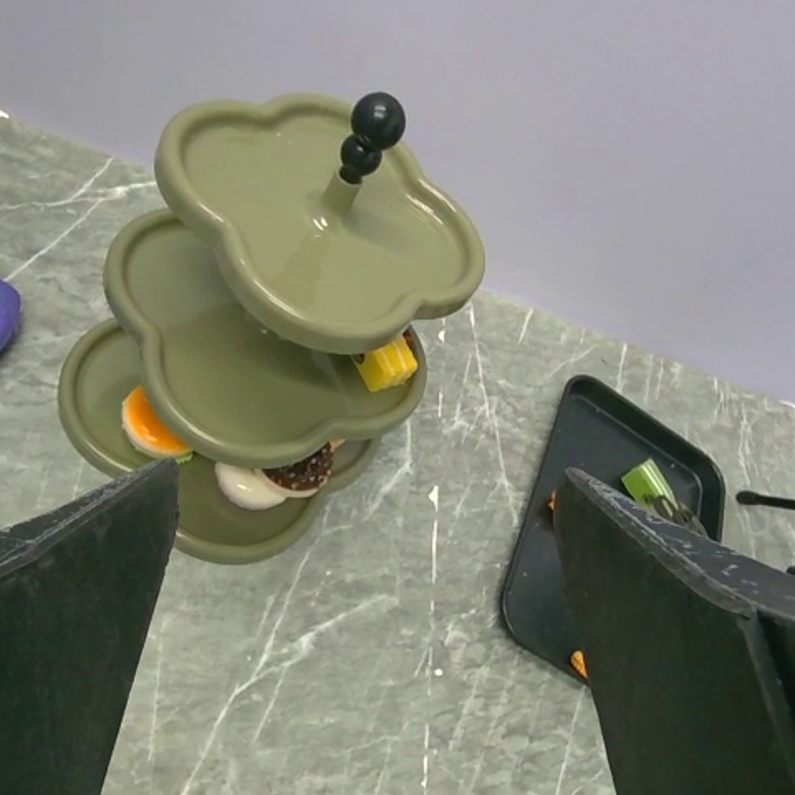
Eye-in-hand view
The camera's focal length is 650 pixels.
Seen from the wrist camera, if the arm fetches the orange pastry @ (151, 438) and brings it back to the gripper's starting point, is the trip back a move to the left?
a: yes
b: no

b

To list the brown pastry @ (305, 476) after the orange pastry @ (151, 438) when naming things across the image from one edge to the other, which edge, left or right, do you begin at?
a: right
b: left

b

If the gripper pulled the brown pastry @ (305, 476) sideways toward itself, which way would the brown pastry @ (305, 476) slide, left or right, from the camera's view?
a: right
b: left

a

